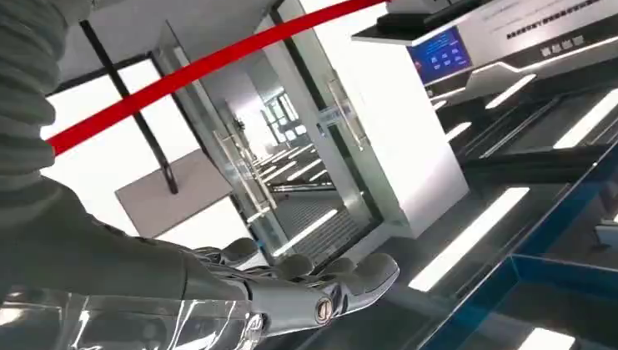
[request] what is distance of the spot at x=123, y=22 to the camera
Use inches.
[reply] 92.0in
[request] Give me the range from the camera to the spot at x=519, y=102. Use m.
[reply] 6.741m
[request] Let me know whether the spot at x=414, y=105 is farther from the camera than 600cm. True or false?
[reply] false
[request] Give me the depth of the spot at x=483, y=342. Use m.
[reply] 2.123m
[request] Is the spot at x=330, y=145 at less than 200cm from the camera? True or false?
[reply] false
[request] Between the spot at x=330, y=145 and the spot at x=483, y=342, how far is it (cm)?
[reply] 258.6cm
